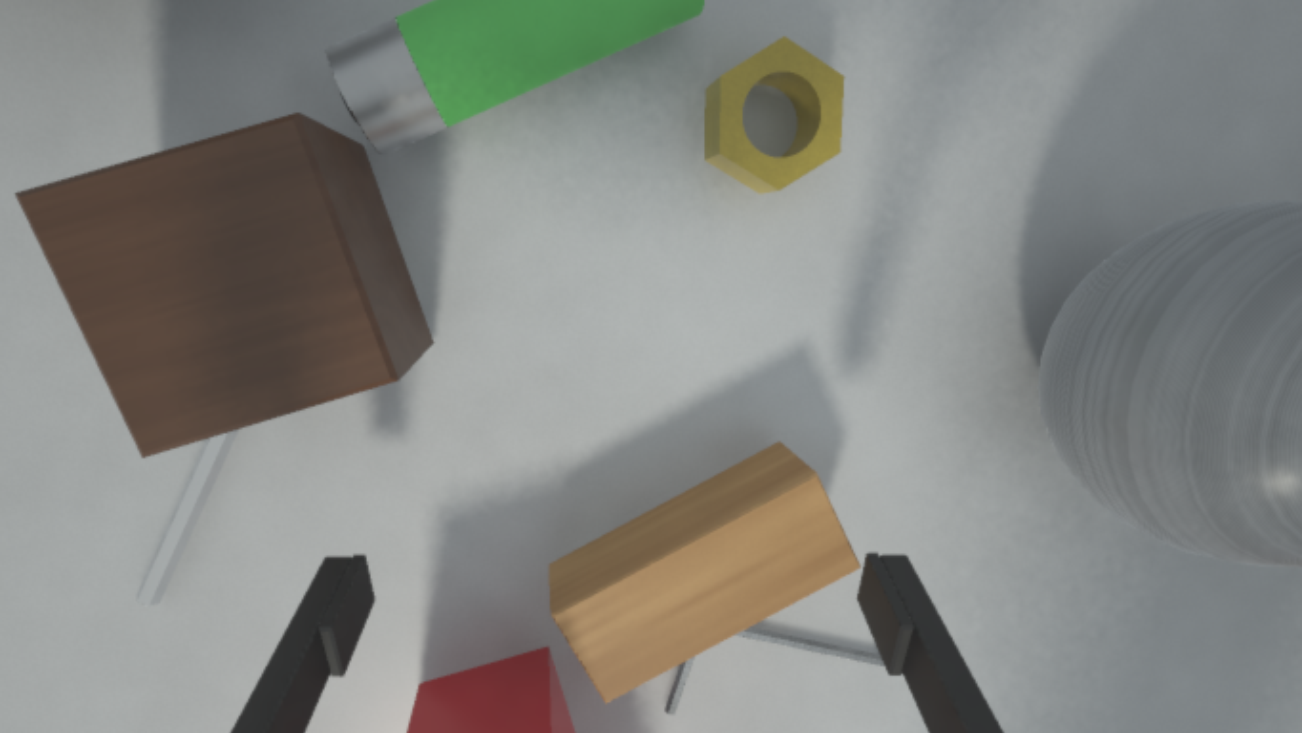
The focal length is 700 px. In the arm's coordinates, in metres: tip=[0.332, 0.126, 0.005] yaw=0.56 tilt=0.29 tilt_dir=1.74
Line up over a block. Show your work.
Block: pixel (697, 569)
Spot straight below the gripper: (600, 512)
Offset right in the picture ≈ 0.019 m
Offset up in the picture ≈ -0.004 m
Picture right, in the arm's axes = (cos(yaw), sin(yaw)) = (cos(0.56), sin(0.56)) = (0.847, 0.531)
Picture up, in the arm's axes = (-sin(yaw), cos(yaw)) = (-0.531, 0.847)
Move = offset right · picture right + offset up · picture up = 0.019 · (0.847, 0.531) + (-0.004) · (-0.531, 0.847) = (0.018, 0.007) m
New position = tip + move = (0.332, 0.126) + (0.018, 0.007) = (0.350, 0.133) m
Length of the move = √(0.018² + 0.007²) = 0.019 m
Lined up already (within 0.02 m)? 0.019 < 0.02, so yes
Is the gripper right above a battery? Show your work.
Battery: pixel (514, 33)
Spot straight below the gripper: (600, 512)
Offset right in the picture ≈ -0.016 m
Offset up in the picture ≈ 0.102 m
Picture right, in the arm's axes = (cos(yaw), sin(yaw)) = (cos(0.56), sin(0.56)) = (0.847, 0.531)
Picture up, in the arm's axes = (-sin(yaw), cos(yaw)) = (-0.531, 0.847)
Move = offset right · picture right + offset up · picture up = -0.016 · (0.847, 0.531) + 0.102 · (-0.531, 0.847) = (-0.068, 0.078) m
New position = tip + move = (0.332, 0.126) + (-0.068, 0.078) = (0.264, 0.204) m
Length of the move = √((-0.068)² + 0.078²) = 0.103 m
Lined up (within 0.02 m)? 0.103 ≥ 0.02, so no
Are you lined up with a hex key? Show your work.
Hex key: pixel (777, 640)
Spot straight below the gripper: (600, 512)
Offset right in the picture ≈ 0.045 m
Offset up in the picture ≈ -0.037 m
Picture right, in the arm's axes = (cos(yaw), sin(yaw)) = (cos(0.56), sin(0.56)) = (0.847, 0.531)
Picture up, in the arm's axes = (-sin(yaw), cos(yaw)) = (-0.531, 0.847)
Move = offset right · picture right + offset up · picture up = 0.045 · (0.847, 0.531) + (-0.037) · (-0.531, 0.847) = (0.058, -0.007) m
New position = tip + move = (0.332, 0.126) + (0.058, -0.007) = (0.390, 0.119) m
Length of the move = √(0.058² + (-0.007)²) = 0.058 m
Lined up (within 0.02 m)? 0.058 ≥ 0.02, so no
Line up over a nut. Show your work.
Nut: pixel (810, 107)
Spot straight below the gripper: (600, 512)
Offset right in the picture ≈ 0.045 m
Offset up in the picture ≈ 0.092 m
Picture right, in the arm's axes = (cos(yaw), sin(yaw)) = (cos(0.56), sin(0.56)) = (0.847, 0.531)
Picture up, in the arm's axes = (-sin(yaw), cos(yaw)) = (-0.531, 0.847)
Move = offset right · picture right + offset up · picture up = 0.045 · (0.847, 0.531) + 0.092 · (-0.531, 0.847) = (-0.011, 0.102) m
New position = tip + move = (0.332, 0.126) + (-0.011, 0.102) = (0.321, 0.228) m
Length of the move = √((-0.011)² + 0.102²) = 0.103 m
Lined up already (within 0.02 m)? 0.103 ≥ 0.02, so no
